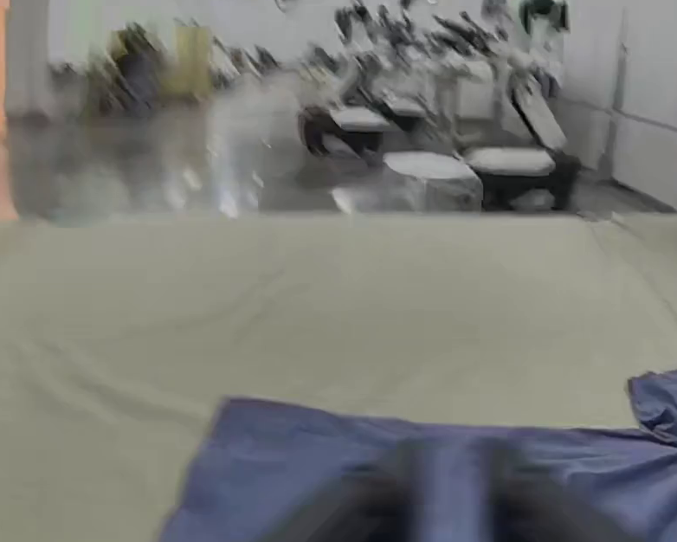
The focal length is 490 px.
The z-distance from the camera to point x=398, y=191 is 163.9 cm.
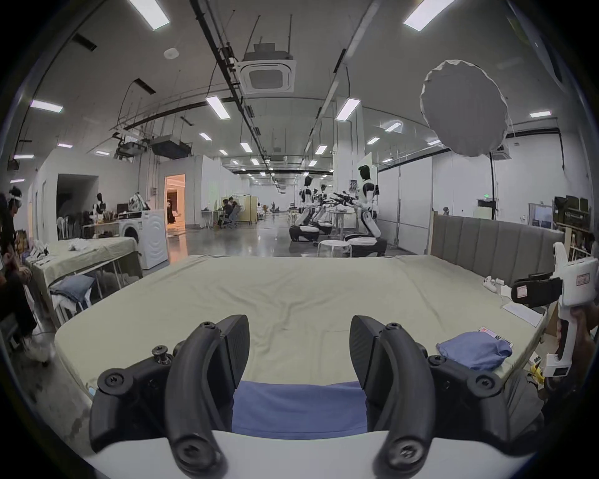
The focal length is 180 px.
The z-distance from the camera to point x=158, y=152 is 488.5 cm.
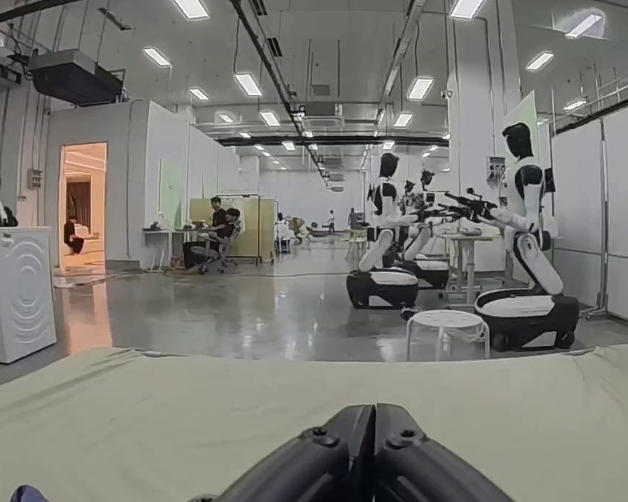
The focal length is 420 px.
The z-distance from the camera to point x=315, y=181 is 839.7 cm.
